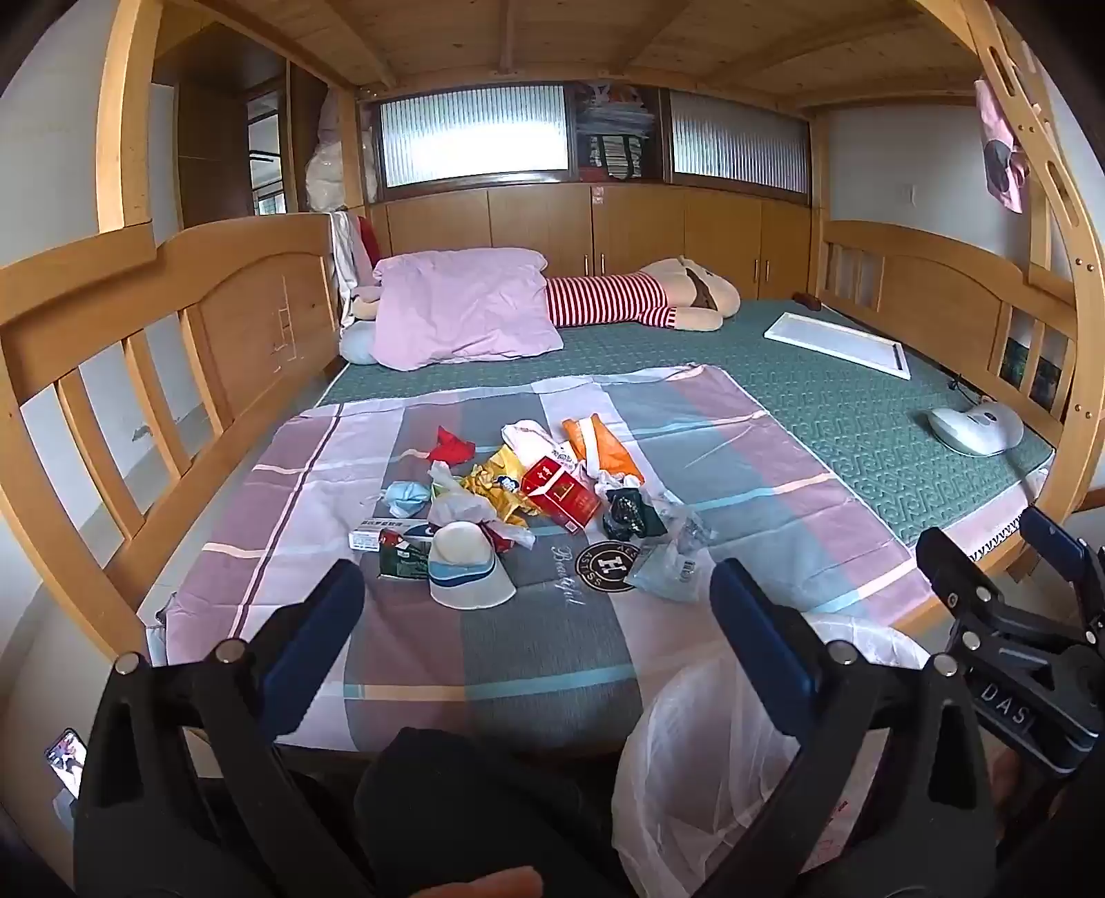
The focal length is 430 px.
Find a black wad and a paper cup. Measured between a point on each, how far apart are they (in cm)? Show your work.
Black wad: pixel (623, 515), depth: about 47.6 cm
Paper cup: pixel (467, 567), depth: about 39.2 cm
Gap across the image: about 17.1 cm
Depth gap = 47.6 - 39.2 = 8.4 cm
Straight-line distance = sqrt(gap across the image^2 + depth gap^2) = sqrt(17.1^2 + 8.4^2) = 19.1 cm
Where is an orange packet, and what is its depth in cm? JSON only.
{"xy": [603, 446], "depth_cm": 61.5}
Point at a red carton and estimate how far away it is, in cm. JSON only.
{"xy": [561, 497], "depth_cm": 51.4}
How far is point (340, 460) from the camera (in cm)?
68.8
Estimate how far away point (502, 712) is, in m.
0.324
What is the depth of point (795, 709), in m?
0.061
